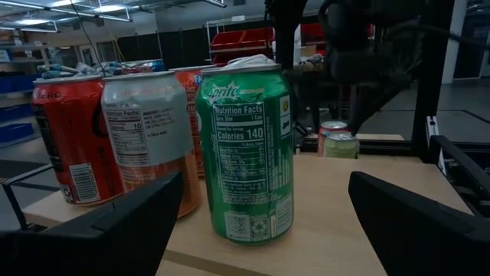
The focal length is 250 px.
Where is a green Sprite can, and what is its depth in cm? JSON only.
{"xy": [245, 153], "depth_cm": 14.8}
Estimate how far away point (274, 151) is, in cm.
15.2
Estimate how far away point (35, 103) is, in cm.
21.0
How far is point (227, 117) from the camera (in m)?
0.14
